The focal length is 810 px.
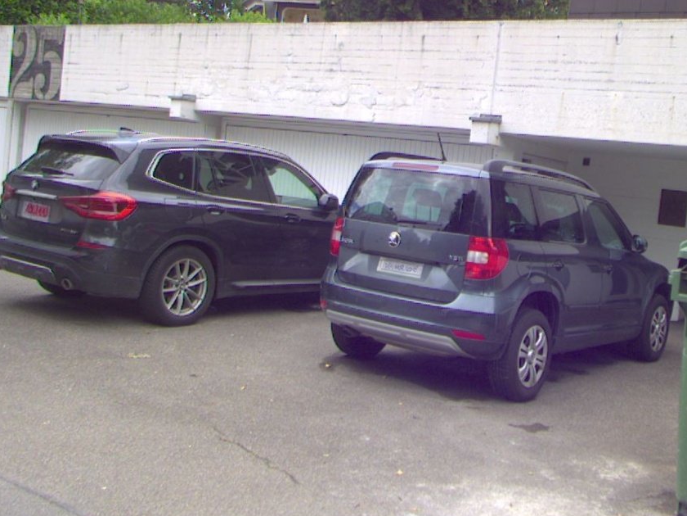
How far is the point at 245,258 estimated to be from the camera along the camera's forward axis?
26.0 feet

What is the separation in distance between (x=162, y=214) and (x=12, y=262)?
1.34m

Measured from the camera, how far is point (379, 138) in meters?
11.4

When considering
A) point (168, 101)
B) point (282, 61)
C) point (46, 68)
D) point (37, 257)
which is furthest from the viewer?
point (46, 68)

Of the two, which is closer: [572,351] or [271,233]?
[572,351]

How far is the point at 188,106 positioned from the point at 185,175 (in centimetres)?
558

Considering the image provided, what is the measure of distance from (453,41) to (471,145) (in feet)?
4.33

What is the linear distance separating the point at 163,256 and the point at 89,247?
624 mm

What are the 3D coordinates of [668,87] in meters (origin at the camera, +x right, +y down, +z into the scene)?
(3.51, -1.77, 8.30)

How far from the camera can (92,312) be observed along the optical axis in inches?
309

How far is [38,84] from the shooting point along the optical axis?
15.4 meters

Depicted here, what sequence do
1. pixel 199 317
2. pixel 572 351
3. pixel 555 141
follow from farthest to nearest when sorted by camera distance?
pixel 555 141
pixel 199 317
pixel 572 351

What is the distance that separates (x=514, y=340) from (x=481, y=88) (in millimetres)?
4960

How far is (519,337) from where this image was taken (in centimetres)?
559

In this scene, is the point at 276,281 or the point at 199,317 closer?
the point at 199,317

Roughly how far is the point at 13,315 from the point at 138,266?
1239 mm

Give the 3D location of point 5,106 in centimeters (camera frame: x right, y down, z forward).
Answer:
(-675, -295, 1720)

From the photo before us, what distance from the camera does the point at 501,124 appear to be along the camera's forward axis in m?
9.54

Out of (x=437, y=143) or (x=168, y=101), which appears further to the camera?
(x=168, y=101)

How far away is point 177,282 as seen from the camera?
290 inches

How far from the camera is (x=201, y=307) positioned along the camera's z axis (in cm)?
762

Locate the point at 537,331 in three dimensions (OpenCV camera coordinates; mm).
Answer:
(1426, 516, 5804)

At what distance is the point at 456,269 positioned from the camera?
553 cm
